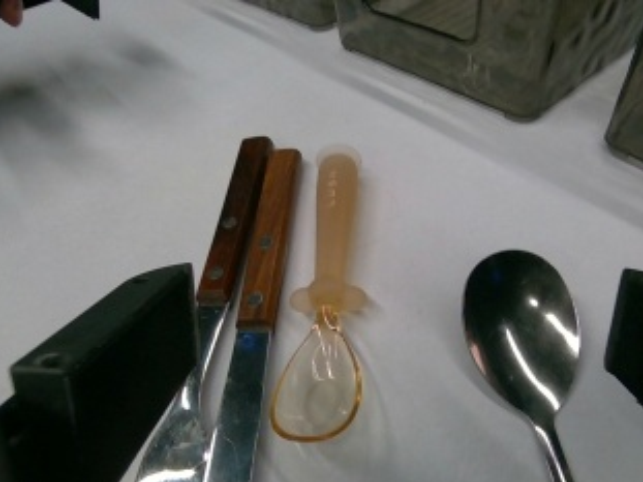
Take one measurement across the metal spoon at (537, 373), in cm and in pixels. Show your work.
Real size: about 2.7 cm
Opposite edges: (482, 373), (575, 373)
Size in the image = 575 - 482 = 93 px
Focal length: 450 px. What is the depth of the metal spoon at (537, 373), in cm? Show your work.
Distance = focal length * real size / size in the image = 450 * 2.7 / 93 = 13.1 cm
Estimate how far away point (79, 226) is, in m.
0.22
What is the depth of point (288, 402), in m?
0.14
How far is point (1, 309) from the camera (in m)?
0.19
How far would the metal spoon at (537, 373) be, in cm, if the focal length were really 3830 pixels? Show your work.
Distance = focal length * real size / size in the image = 3830 * 2.7 / 93 = 111.2 cm
